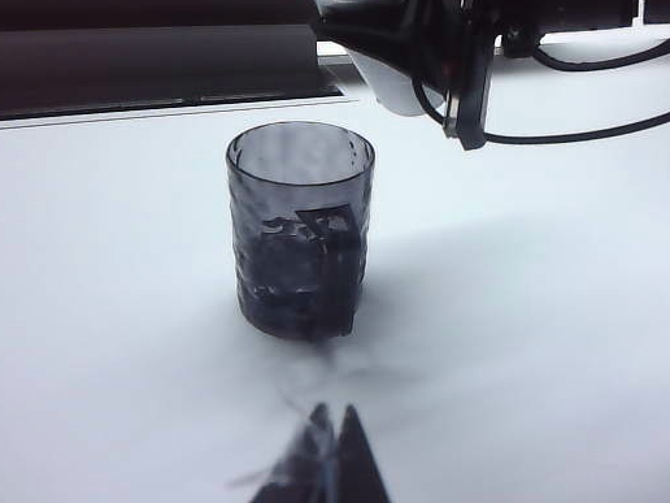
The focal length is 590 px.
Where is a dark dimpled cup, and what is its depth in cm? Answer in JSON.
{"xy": [308, 294], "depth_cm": 30.6}
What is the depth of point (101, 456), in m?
0.25
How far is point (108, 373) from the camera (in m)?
0.29
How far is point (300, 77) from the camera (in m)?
0.68
